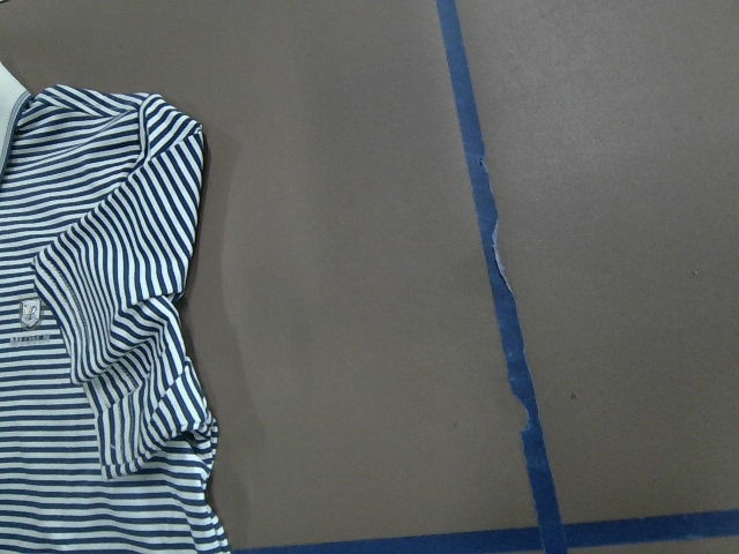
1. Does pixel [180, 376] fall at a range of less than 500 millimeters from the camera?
yes
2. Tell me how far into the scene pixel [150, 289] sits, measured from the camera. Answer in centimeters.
29.4 centimeters
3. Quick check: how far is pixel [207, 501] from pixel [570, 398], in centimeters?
19.5 centimeters
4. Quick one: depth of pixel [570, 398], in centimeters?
23.8 centimeters
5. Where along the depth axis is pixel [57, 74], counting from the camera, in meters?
0.377 meters
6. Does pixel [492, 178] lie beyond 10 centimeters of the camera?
yes
